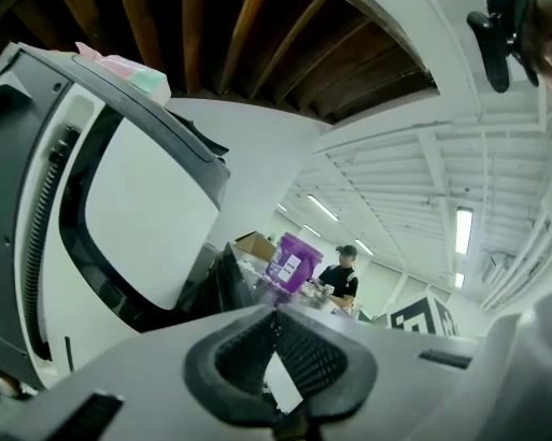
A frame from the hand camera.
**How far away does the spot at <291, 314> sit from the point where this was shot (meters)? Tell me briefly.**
The spot at <291, 314> lies at roughly 0.09 m from the camera.

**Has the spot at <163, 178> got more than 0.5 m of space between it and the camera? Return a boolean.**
false

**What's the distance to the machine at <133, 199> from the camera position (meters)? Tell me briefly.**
From the viewpoint of this photo, the machine at <133, 199> is 0.20 m away.

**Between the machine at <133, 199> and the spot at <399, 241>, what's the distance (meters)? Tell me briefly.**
The machine at <133, 199> and the spot at <399, 241> are 4.76 m apart.

